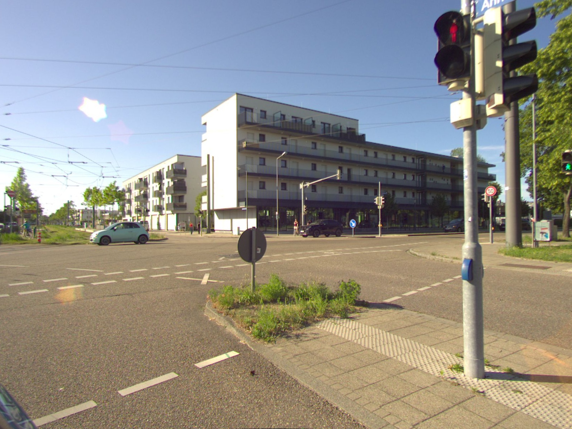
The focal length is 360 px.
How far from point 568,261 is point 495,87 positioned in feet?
34.5

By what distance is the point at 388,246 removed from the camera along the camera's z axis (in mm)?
19579

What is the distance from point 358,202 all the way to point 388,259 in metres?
38.9

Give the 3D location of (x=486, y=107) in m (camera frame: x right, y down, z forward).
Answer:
(1.70, -0.88, 3.06)

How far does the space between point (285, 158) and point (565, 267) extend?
124 feet

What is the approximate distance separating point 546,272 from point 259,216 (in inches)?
1341

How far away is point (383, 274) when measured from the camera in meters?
8.90

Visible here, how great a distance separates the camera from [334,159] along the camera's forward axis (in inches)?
1901

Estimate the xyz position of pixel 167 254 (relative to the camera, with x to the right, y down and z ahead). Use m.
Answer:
(-4.77, 1.55, 14.24)

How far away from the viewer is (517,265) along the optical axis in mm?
10277

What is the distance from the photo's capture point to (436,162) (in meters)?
64.6

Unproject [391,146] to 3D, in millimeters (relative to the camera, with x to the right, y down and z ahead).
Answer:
(16176, -10077, 54933)

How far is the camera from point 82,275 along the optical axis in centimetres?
909

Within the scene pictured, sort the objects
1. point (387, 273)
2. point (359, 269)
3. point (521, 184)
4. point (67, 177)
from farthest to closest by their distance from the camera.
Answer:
point (67, 177), point (521, 184), point (359, 269), point (387, 273)

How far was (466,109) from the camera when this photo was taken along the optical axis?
10.1 ft

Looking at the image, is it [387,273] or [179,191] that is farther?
[179,191]

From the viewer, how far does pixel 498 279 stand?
802cm

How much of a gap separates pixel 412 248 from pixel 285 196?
1100 inches

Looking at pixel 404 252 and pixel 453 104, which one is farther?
pixel 404 252

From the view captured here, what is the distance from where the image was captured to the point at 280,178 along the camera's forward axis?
43797mm

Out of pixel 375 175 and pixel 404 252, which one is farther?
pixel 375 175

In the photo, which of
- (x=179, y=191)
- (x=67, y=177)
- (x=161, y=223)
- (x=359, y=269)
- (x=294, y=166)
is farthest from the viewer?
(x=161, y=223)

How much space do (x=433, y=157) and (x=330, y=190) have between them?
82.1 ft
